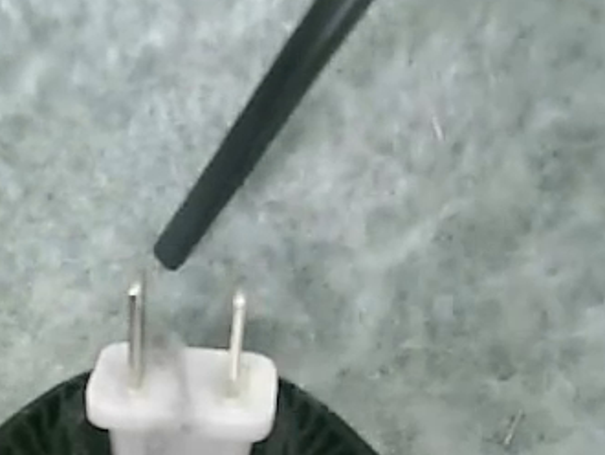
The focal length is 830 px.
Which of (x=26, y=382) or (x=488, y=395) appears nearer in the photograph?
(x=26, y=382)

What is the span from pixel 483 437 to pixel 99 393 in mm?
81

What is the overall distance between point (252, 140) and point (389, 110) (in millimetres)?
23

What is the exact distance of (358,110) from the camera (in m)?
0.134

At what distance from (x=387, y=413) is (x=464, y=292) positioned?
2.6cm

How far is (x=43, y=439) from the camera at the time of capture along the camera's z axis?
10.6cm

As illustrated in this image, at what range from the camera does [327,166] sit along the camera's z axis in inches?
5.32

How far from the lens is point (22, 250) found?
0.124 meters

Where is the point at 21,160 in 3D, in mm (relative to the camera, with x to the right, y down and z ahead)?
(-42, -10, 120)

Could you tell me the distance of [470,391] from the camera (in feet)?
0.516

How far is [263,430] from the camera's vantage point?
11.2 centimetres

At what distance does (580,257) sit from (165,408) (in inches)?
3.27

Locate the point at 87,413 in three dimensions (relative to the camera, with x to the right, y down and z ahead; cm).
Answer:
(-3.0, 2.6, 11.1)

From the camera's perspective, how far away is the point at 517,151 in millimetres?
145

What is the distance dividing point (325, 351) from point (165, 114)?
0.165ft

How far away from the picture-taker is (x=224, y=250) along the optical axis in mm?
134

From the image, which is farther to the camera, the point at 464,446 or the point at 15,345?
the point at 464,446

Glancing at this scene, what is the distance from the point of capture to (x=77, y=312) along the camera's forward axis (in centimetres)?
13.0

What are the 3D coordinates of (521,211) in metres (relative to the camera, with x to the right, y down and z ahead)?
(0.037, -0.003, 0.149)

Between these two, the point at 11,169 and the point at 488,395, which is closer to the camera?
the point at 11,169

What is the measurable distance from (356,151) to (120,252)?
41 mm
